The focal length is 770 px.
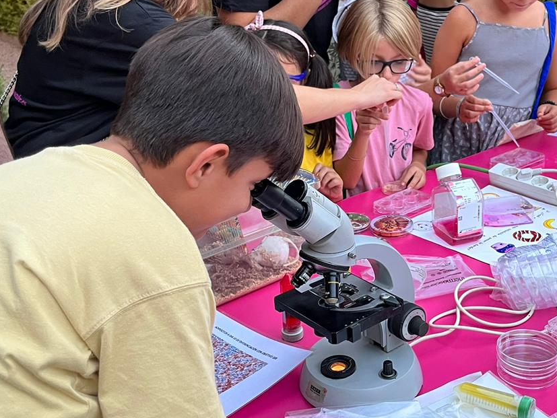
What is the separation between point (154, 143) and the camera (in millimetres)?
1104

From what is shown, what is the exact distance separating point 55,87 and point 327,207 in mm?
941

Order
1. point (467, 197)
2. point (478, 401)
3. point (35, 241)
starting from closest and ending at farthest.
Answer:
point (35, 241) → point (478, 401) → point (467, 197)

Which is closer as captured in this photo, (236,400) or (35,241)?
(35,241)

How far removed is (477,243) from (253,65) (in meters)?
1.13

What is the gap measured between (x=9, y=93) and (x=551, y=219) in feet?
5.08

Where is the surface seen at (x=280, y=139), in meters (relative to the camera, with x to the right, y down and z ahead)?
(0.00, -0.10, 1.16)

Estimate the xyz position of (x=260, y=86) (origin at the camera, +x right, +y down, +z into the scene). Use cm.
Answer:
(-3, -18, 112)

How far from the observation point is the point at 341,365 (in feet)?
4.94

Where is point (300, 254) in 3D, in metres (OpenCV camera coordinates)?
(0.04, 0.09, 1.48)

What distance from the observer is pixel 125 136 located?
1.14 meters

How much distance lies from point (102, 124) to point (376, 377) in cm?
97

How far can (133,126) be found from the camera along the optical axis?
3.69 feet

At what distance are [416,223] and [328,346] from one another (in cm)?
75

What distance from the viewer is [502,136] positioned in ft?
9.83

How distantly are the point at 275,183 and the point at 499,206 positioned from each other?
1118mm

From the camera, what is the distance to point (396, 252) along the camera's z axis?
62.5 inches

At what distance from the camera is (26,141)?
6.85 feet

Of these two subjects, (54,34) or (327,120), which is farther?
(327,120)

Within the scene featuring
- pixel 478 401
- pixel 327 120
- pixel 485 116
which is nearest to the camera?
pixel 478 401

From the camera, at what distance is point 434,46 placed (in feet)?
10.4

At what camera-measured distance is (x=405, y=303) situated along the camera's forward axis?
1.49m

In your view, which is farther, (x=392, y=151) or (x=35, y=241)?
(x=392, y=151)
